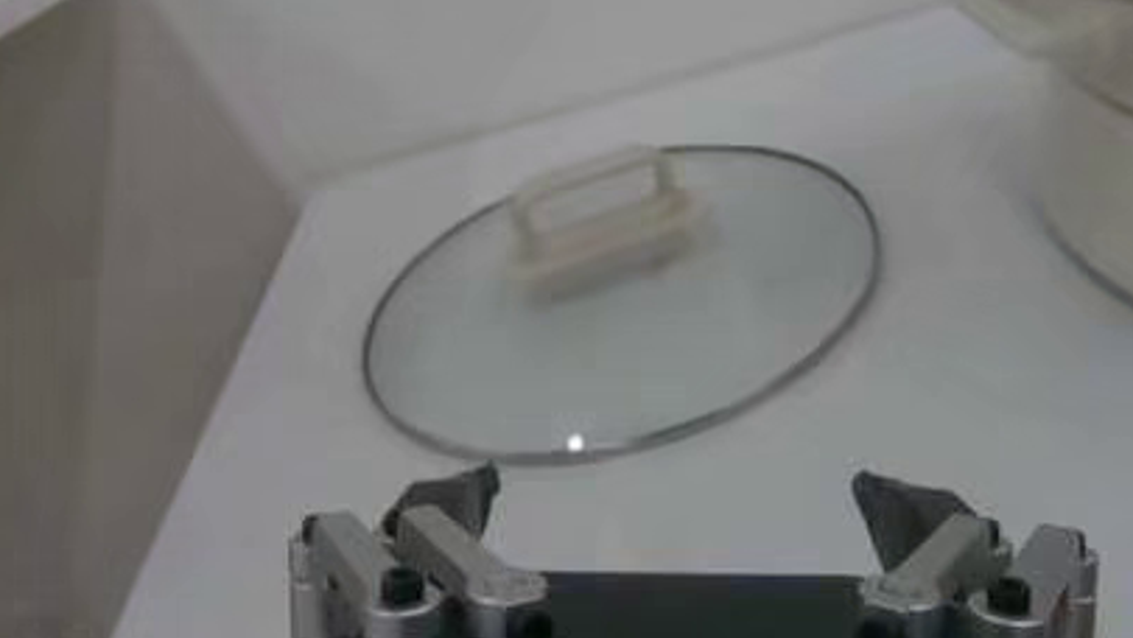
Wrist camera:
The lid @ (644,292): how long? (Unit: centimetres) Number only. 27.4
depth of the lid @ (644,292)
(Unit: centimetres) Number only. 47.9
